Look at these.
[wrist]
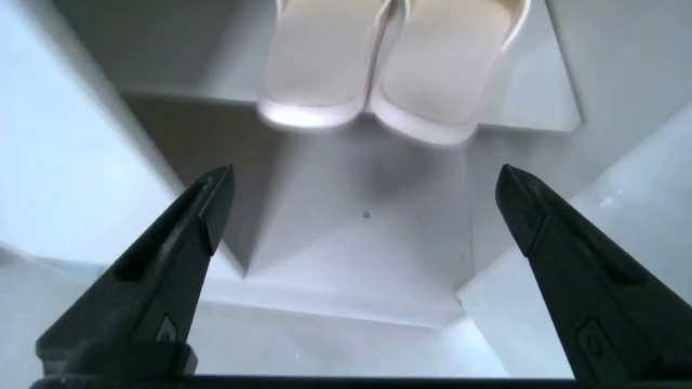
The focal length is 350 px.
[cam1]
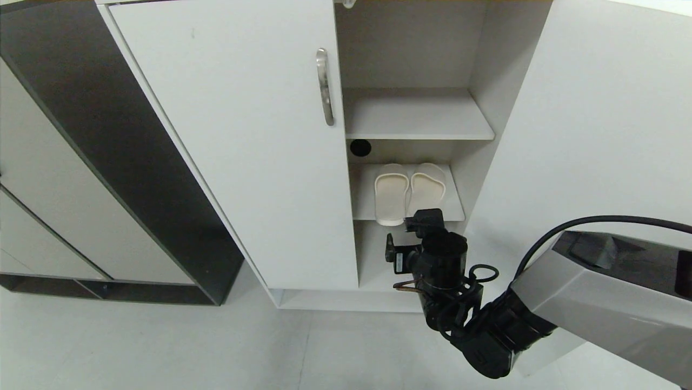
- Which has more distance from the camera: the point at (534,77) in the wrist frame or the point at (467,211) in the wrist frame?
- the point at (467,211) in the wrist frame
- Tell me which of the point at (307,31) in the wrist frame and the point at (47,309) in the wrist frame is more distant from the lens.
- the point at (47,309) in the wrist frame
